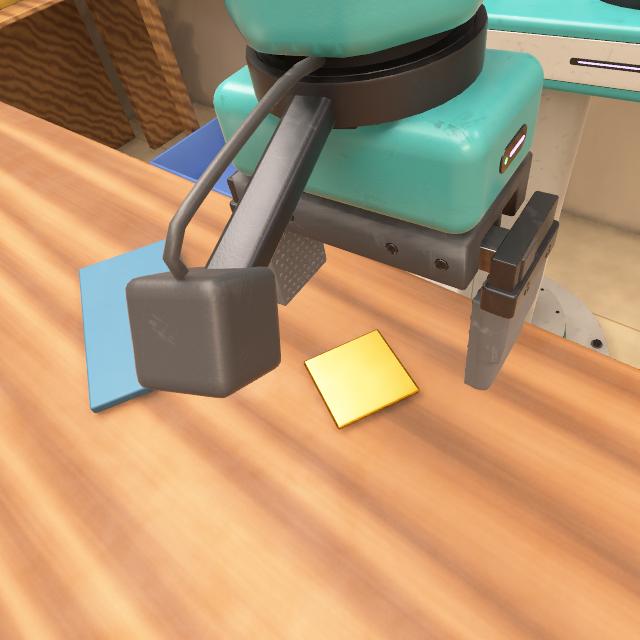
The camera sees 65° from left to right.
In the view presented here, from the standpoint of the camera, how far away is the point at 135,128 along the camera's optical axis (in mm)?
2342

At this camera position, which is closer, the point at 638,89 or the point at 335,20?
the point at 335,20

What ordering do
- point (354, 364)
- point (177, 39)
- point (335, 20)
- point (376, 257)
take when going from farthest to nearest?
point (177, 39), point (354, 364), point (376, 257), point (335, 20)

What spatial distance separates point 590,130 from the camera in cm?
134.5

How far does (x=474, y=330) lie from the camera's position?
0.596 feet

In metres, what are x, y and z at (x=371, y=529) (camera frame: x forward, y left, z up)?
(0.278, -0.028, -0.116)

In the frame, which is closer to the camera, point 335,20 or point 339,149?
point 335,20

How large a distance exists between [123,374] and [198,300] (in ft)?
0.984

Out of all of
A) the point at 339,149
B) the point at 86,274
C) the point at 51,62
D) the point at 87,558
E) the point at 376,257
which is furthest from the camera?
the point at 51,62

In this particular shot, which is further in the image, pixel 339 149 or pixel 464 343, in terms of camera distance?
pixel 464 343

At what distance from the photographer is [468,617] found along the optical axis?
0.245 meters

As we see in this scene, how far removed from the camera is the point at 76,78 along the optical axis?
1983mm

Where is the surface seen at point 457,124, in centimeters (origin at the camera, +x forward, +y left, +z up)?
(12.6, -3.5, 4.9)

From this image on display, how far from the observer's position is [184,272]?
95 millimetres

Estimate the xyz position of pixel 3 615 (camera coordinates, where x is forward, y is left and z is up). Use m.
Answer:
(0.276, 0.174, -0.163)

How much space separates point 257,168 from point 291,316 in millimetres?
270

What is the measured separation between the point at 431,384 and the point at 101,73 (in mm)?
2231

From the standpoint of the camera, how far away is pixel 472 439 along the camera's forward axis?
0.303 metres

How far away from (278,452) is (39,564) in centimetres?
15.1

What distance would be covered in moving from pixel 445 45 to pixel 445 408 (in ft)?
0.768

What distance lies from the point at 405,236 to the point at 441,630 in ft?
0.651

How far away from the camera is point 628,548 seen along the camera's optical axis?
0.834ft

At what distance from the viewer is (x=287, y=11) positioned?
0.115m
